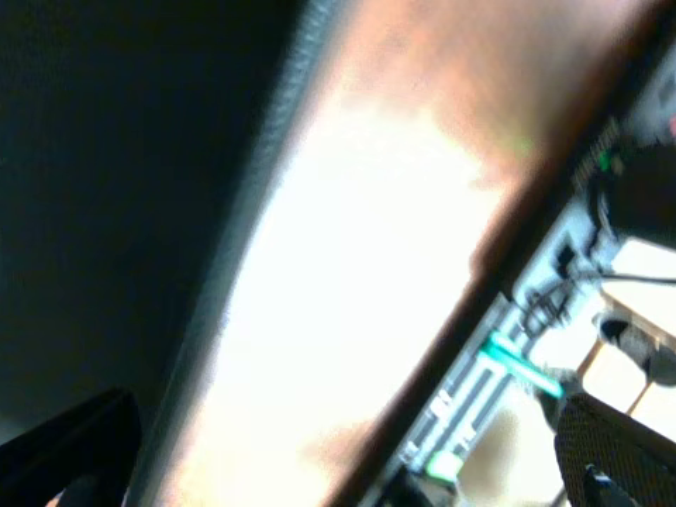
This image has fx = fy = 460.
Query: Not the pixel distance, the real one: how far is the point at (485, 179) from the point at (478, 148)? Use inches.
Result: 0.8
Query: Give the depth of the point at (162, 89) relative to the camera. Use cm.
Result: 18.8
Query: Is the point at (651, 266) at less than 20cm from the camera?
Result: no
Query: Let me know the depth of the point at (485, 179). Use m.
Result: 0.273
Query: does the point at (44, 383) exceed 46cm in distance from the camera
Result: no
